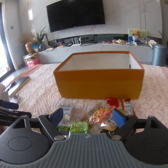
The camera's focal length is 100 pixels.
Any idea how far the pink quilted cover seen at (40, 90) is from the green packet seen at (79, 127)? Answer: My estimate is 32.0 cm.
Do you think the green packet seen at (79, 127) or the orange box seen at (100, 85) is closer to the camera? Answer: Going with the green packet.
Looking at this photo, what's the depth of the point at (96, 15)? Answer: The depth is 140.5 cm.
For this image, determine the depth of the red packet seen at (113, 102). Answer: I'd say 30.0 cm.
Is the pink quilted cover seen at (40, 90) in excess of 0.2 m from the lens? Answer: Yes.
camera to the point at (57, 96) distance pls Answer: Somewhere near 39.5 cm.
